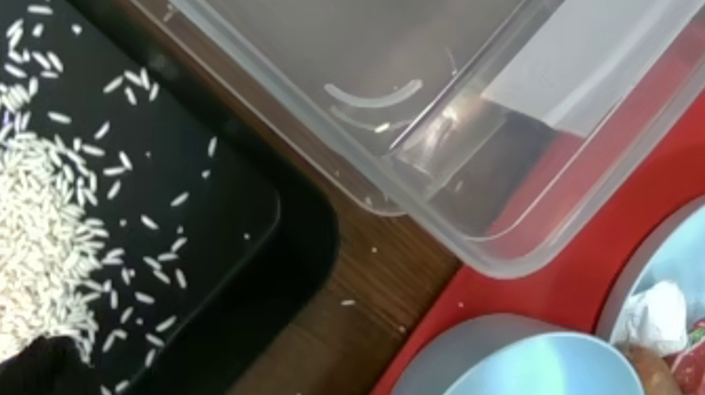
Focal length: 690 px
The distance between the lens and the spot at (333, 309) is 286 mm.
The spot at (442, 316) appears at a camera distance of 302 mm.
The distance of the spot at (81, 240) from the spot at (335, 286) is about 96 mm.
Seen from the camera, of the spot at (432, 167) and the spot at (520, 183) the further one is the spot at (432, 167).
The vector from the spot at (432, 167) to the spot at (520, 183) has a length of 72 mm.
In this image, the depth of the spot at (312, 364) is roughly 290 mm.
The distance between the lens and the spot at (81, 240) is 243 mm.
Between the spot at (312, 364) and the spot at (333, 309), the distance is 24 mm.
